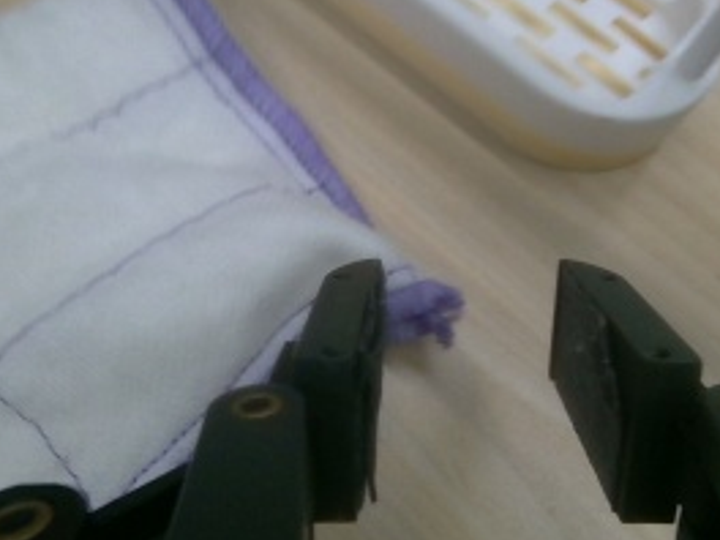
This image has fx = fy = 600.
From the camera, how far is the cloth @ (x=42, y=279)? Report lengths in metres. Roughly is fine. approx. 0.14 m
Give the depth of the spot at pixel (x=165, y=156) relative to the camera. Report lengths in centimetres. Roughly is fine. approx. 15 cm
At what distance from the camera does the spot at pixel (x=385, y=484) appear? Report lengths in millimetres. approx. 131 mm
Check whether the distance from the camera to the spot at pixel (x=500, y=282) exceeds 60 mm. yes
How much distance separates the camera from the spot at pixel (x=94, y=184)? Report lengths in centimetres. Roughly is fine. approx. 15 cm
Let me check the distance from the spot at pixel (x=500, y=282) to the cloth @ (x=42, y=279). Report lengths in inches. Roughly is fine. approx. 4 in
